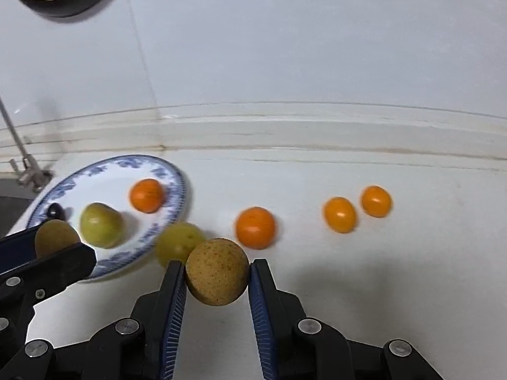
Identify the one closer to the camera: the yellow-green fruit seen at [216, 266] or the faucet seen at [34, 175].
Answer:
The yellow-green fruit
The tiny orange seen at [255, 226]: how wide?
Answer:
~37mm
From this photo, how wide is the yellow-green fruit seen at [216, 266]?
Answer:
~24mm
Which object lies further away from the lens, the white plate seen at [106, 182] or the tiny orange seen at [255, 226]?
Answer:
The white plate
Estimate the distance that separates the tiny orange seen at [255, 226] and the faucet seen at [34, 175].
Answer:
~388mm
